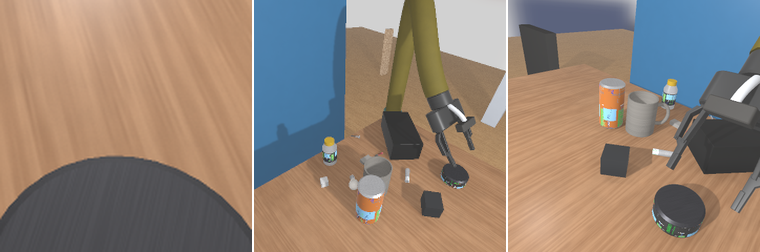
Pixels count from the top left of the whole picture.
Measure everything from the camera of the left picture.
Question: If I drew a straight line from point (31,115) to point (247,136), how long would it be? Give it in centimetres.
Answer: 8.6

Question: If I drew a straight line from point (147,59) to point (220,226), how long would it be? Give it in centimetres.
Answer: 9.3

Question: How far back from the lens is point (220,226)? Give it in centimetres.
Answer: 16.1

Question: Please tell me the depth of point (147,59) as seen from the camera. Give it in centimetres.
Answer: 23.1

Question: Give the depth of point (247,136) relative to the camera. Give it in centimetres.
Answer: 21.5

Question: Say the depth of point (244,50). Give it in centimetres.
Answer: 23.5

